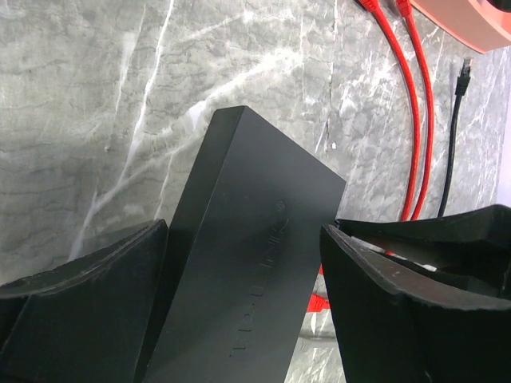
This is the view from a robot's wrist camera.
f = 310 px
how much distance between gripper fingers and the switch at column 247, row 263 1.8 centimeters
